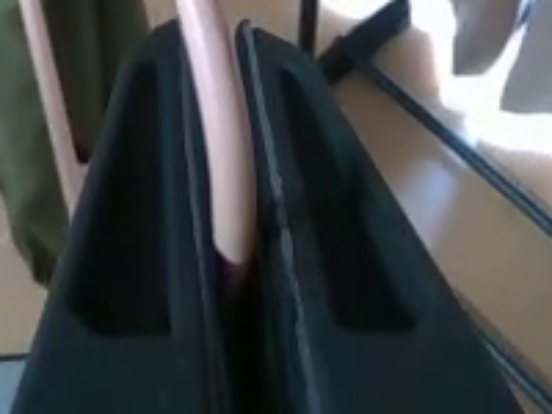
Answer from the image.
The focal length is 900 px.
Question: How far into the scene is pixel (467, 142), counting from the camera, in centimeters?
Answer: 112.2cm.

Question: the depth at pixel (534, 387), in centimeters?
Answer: 101.5cm.

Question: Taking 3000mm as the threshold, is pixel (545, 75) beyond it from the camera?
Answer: No.

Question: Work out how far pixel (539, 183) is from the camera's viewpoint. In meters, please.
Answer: 1.099m.

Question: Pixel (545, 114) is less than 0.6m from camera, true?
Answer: No.

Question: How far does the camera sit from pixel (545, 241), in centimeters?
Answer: 107.7cm.

